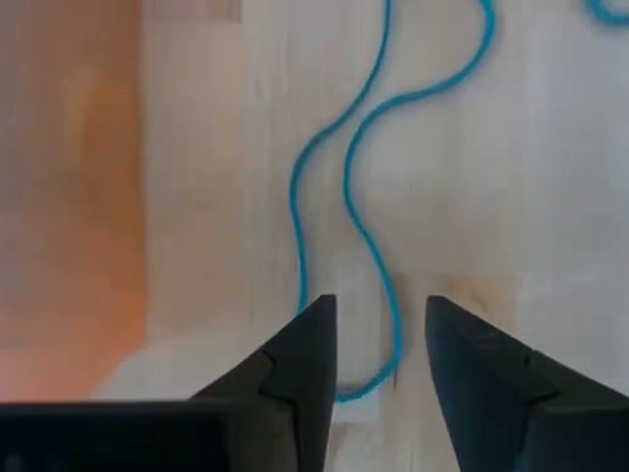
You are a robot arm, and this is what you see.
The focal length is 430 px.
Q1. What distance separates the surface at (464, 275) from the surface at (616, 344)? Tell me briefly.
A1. It's about 5.5 cm.

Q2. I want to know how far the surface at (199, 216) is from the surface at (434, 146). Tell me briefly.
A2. About 7.8 cm.

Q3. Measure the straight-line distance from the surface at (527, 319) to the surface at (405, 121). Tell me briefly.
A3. 7.4 cm or so.

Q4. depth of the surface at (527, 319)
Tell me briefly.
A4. That's 13.1 cm.

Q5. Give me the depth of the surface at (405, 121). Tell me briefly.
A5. Its depth is about 13.2 cm.

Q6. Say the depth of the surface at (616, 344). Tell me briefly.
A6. That's 12.9 cm.

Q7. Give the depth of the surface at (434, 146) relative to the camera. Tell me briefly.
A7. Approximately 13.2 cm.

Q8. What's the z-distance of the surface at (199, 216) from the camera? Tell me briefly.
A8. The depth is 13.8 cm.

